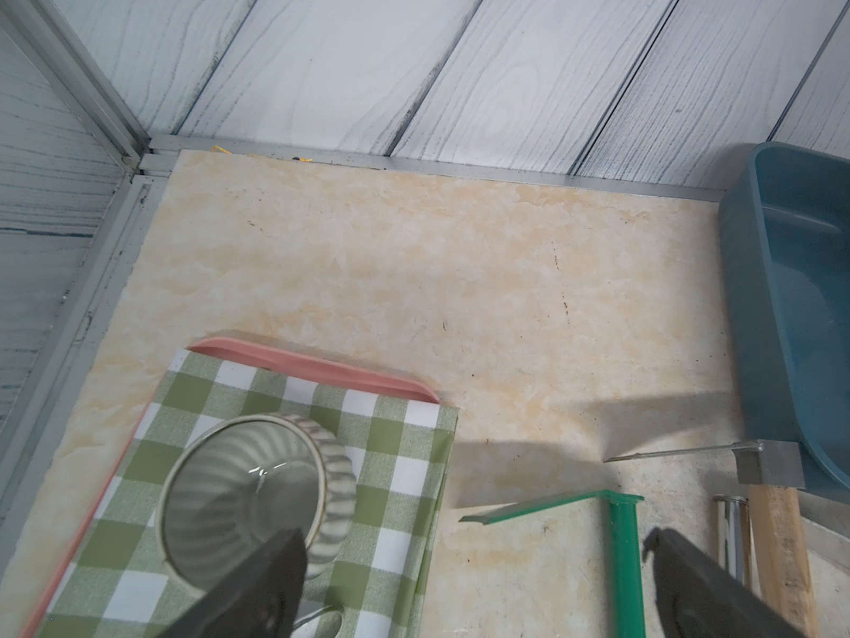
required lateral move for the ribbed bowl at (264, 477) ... Left
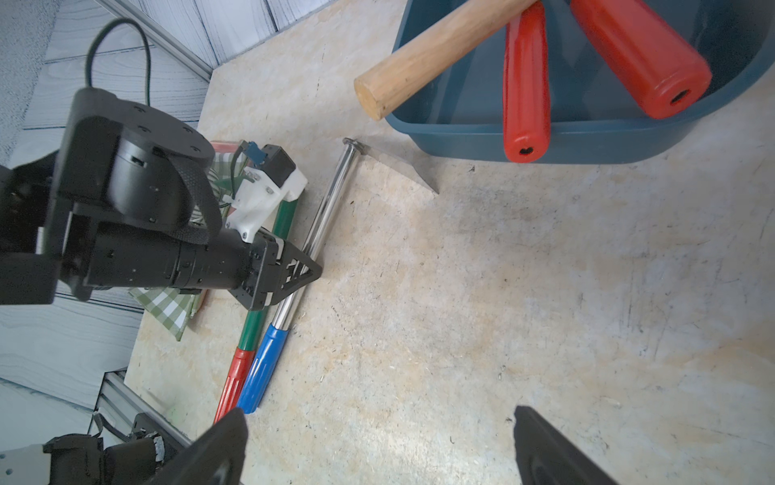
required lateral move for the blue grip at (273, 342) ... Left
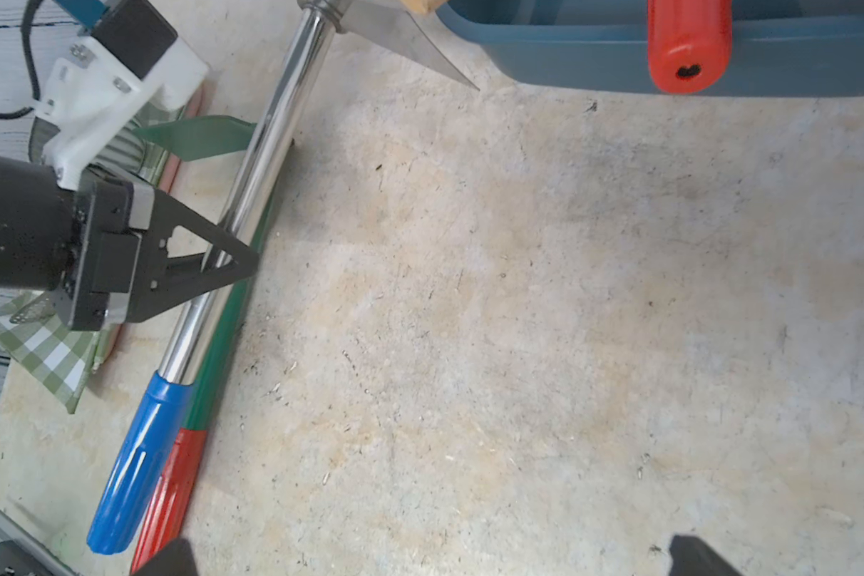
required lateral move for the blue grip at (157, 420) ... Left
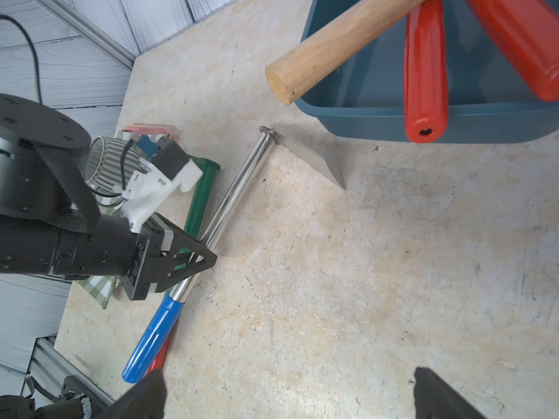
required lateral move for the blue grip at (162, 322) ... Left
